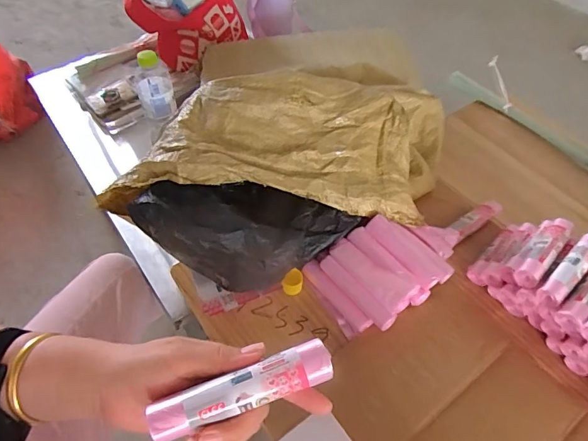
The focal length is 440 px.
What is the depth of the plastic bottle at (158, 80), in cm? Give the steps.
Edges: (143, 50), (163, 119)
Actual span ~ 12.9 cm
Span in the image = sqrt((163 - 143)**2 + (119 - 50)**2) = 72 px
Distance = focal length * actual span / span in the image = 440 * 12.9 / 72 = 78.8 cm
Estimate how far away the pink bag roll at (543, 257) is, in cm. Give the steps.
Edges: (564, 218), (518, 285)
Actual span ~ 10.6 cm
Span in the image = sqrt((564 - 518)**2 + (285 - 218)**2) = 81 px
Distance = focal length * actual span / span in the image = 440 * 10.6 / 81 = 57.6 cm
